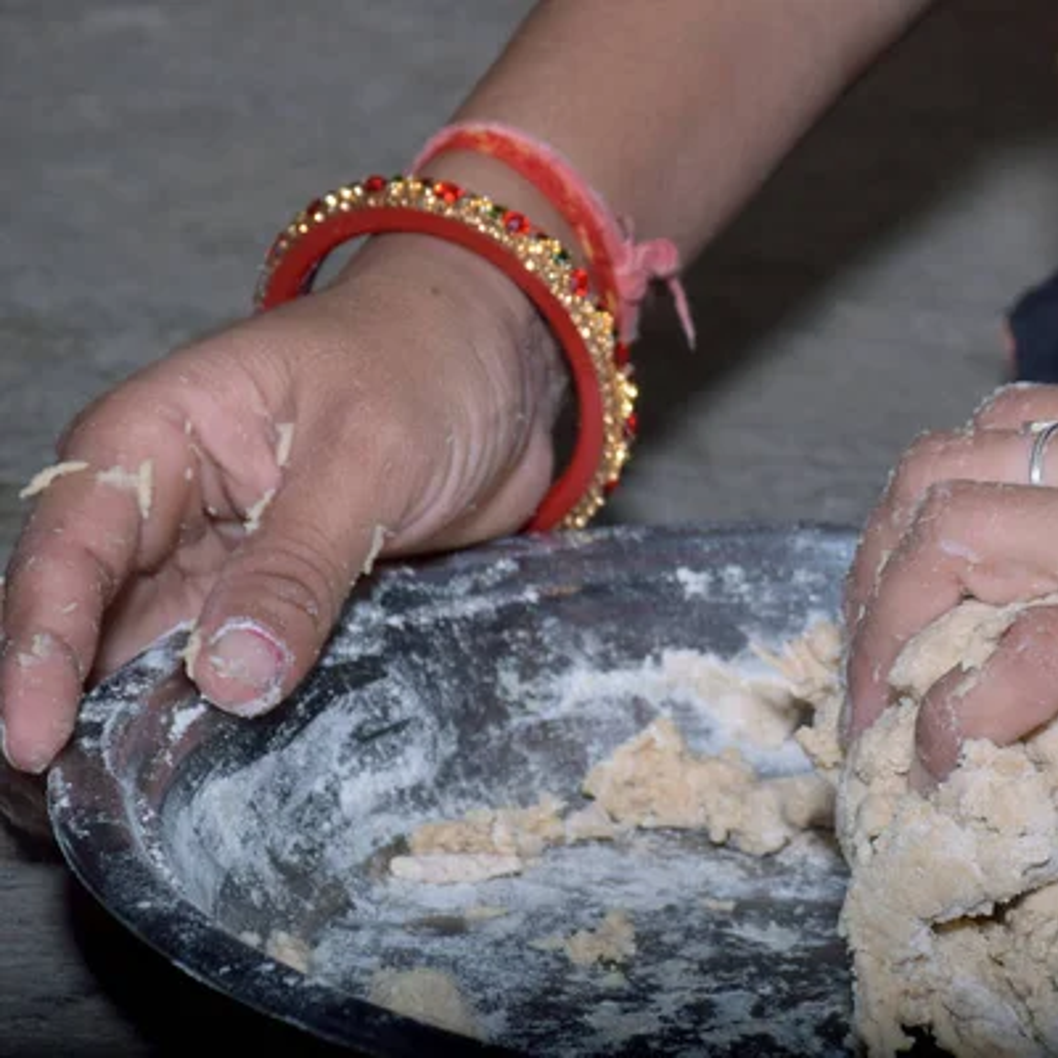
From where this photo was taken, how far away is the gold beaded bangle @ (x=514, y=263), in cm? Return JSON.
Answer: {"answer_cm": 56.3}
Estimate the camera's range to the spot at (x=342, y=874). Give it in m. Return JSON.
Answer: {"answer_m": 0.521}
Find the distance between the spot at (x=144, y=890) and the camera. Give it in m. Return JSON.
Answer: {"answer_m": 0.441}
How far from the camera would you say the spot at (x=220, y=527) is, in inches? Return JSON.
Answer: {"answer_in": 21.4}
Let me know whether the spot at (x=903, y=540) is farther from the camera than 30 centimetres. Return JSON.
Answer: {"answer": true}
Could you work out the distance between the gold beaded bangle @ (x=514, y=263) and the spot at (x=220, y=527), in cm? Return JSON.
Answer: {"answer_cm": 6.4}
